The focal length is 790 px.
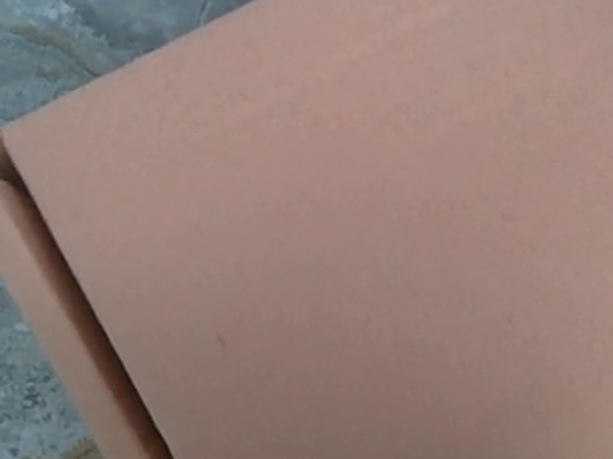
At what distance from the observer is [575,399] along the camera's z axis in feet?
0.344

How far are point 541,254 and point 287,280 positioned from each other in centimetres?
3.6

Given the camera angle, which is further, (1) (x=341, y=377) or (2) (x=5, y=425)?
(2) (x=5, y=425)

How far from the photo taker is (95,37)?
0.526 ft

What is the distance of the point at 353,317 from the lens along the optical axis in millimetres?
109

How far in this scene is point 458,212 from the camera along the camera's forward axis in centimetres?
11.3

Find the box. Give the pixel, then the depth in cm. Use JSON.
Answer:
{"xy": [507, 252], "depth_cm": 11.1}

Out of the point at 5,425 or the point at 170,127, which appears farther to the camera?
the point at 5,425

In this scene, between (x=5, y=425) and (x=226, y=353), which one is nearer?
(x=226, y=353)

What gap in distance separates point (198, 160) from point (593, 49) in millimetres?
62

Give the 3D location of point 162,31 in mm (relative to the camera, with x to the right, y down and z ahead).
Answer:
(-28, -39, 162)

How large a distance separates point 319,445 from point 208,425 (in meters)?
0.015

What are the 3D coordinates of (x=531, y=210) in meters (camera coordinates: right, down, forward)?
(0.032, -0.003, 0.113)

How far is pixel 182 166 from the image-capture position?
112mm

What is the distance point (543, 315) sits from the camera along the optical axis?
108 mm

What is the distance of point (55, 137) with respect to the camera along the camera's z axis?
11.2 cm

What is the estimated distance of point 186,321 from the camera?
107mm
